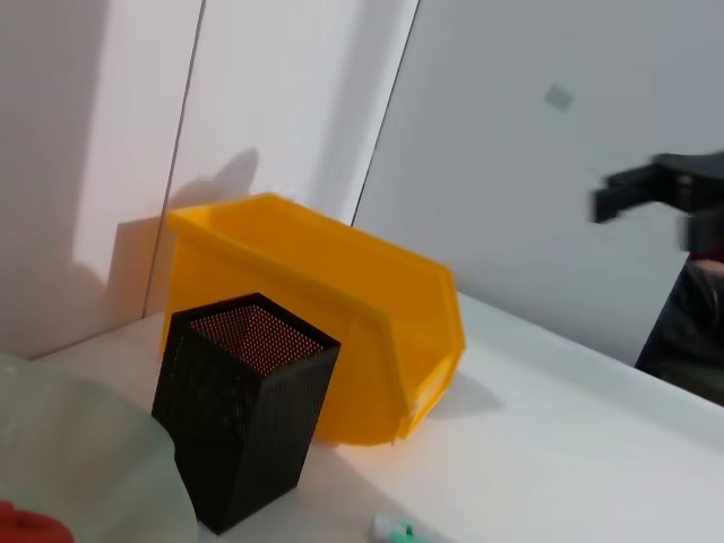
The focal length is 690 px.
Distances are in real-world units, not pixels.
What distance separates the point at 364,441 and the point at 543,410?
0.774 feet

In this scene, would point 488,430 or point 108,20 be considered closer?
point 108,20

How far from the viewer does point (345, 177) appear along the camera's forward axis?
33.49 inches

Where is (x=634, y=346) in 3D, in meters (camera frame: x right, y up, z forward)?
(0.344, -0.088, 0.854)

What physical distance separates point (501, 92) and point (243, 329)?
52.6cm

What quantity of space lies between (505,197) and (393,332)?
465 mm

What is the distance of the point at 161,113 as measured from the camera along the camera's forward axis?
503 millimetres

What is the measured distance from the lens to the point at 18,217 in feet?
1.41

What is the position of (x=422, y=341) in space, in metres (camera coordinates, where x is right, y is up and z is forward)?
(0.057, -0.055, 0.572)

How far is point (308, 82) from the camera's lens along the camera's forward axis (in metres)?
0.67

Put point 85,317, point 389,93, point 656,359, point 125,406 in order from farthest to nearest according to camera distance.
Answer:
point 656,359
point 389,93
point 85,317
point 125,406

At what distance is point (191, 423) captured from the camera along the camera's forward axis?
386 mm

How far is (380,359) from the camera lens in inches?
17.93

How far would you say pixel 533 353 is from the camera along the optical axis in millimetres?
765

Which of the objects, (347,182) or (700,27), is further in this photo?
(347,182)

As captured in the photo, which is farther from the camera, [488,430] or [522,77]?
[522,77]

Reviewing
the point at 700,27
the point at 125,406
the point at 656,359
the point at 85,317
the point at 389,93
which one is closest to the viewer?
the point at 125,406

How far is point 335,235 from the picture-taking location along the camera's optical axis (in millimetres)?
585

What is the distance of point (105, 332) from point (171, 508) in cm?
25.2

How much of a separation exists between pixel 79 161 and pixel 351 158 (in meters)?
0.43

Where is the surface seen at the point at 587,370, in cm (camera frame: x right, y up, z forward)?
(25.8, -10.6, 76.6)

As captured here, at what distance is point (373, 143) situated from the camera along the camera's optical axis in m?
0.89

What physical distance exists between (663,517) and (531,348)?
26.3cm
